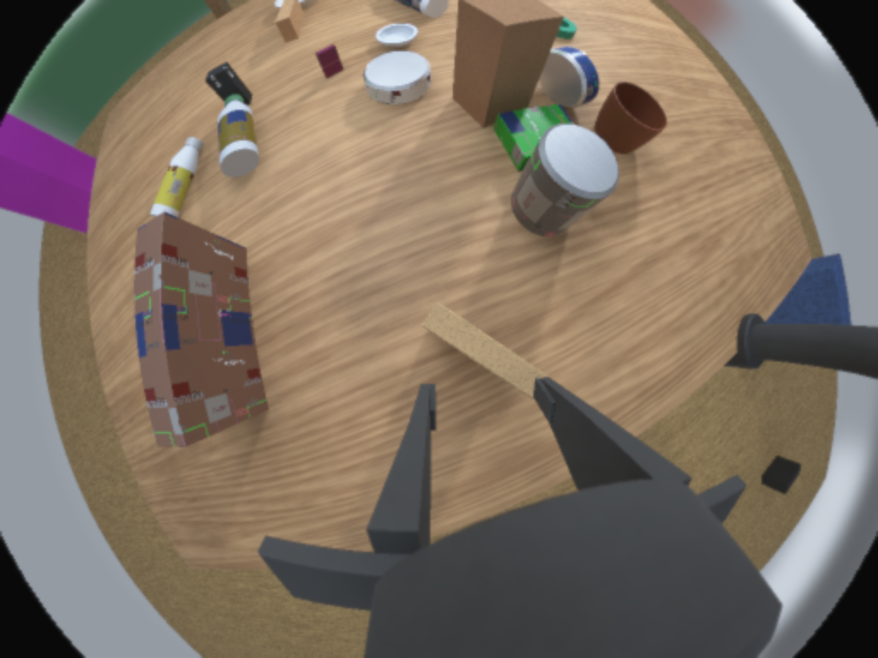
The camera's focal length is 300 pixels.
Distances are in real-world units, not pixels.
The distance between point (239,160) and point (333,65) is 188 mm.
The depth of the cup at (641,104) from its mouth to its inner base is 68 mm.
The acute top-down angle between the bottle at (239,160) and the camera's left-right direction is 67°.
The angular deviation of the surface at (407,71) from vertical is 90°.
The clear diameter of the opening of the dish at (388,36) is 53 mm.
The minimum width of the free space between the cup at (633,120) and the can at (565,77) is 12 mm.
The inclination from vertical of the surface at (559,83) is 0°.
